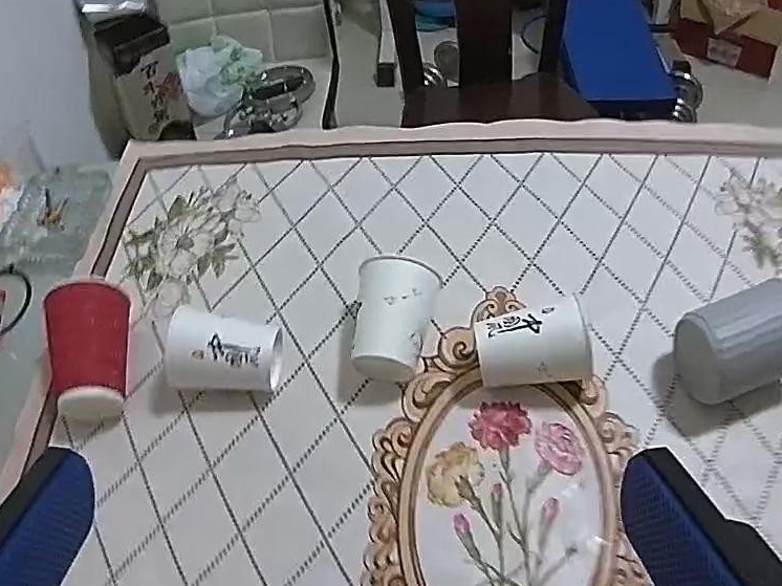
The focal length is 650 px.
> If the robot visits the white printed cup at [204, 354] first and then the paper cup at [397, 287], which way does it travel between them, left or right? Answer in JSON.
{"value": "right"}
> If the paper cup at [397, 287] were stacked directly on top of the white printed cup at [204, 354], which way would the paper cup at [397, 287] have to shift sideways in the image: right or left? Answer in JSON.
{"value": "left"}
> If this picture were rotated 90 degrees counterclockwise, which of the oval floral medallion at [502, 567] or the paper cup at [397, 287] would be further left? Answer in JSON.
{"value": "the paper cup"}
